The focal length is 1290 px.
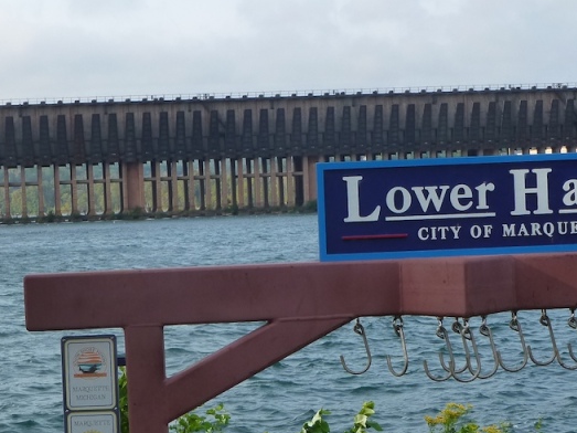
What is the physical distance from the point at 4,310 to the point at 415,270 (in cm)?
4371

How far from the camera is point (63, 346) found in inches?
238

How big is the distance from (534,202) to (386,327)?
31792 millimetres

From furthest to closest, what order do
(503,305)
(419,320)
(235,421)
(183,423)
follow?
(419,320)
(235,421)
(183,423)
(503,305)

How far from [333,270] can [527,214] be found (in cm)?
94

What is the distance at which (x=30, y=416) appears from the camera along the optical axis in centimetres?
2324

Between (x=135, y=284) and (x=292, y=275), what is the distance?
28.6 inches

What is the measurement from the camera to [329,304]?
19.4 ft

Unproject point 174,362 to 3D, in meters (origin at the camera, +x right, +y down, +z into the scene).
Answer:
(-2.57, 3.31, 29.11)

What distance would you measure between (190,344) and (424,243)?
1120 inches

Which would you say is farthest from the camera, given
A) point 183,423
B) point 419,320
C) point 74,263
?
point 74,263

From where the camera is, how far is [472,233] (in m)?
5.93

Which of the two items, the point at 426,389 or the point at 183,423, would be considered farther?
the point at 426,389

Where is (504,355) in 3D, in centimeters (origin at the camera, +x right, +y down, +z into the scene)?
(513, 328, 3047)

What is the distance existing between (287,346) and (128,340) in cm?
74

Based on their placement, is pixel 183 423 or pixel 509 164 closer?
pixel 509 164

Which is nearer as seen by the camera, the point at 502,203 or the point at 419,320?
the point at 502,203

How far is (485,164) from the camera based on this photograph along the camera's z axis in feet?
19.4

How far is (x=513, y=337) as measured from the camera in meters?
34.6

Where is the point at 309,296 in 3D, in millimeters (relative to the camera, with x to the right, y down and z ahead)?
(97, 369, 5926)

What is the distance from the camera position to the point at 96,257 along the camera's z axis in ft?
252

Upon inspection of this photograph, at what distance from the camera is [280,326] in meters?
5.93

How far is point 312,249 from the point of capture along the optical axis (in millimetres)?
76035
